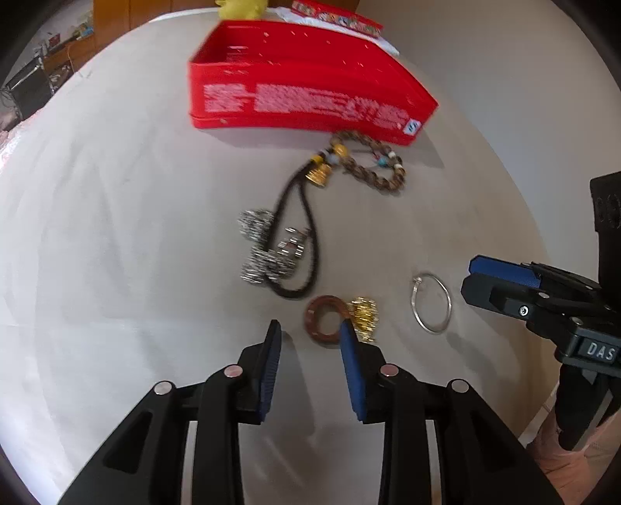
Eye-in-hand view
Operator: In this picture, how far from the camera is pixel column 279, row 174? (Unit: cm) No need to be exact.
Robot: ~18 centimeters
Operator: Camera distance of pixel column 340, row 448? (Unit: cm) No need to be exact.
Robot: ~11 centimeters
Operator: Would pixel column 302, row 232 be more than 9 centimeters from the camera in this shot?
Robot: yes
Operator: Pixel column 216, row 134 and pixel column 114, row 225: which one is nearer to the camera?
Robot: pixel column 114, row 225
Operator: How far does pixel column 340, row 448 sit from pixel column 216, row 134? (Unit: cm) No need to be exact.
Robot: ~26 centimeters
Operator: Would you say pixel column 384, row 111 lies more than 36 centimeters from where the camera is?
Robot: no
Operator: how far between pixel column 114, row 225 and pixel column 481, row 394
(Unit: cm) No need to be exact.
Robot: ~32 centimeters
